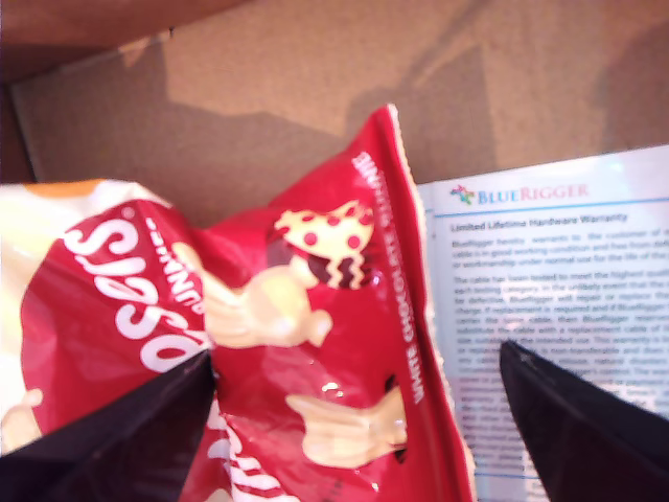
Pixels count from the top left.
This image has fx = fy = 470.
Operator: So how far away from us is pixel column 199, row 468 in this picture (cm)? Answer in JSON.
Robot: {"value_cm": 11.5}
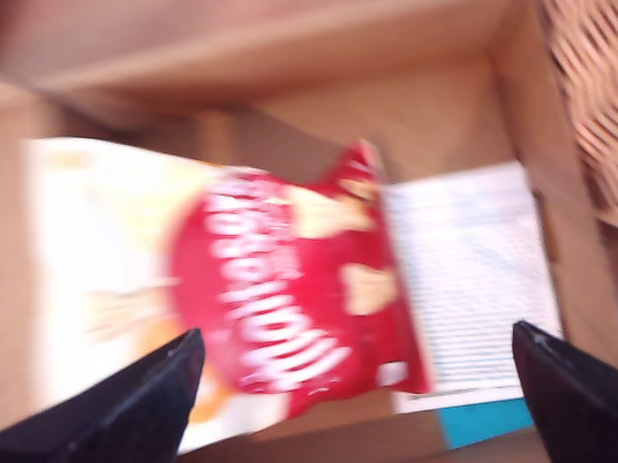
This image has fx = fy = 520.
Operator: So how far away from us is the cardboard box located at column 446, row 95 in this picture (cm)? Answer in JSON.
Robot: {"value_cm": 21.5}
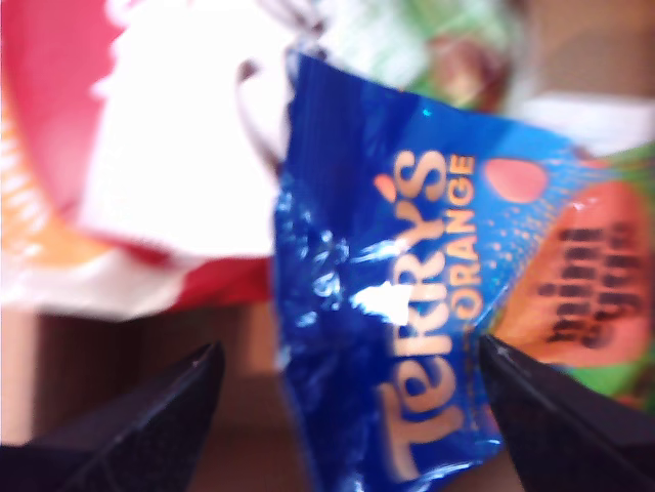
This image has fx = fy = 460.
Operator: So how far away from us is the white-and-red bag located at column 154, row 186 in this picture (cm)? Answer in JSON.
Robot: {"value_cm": 11.3}
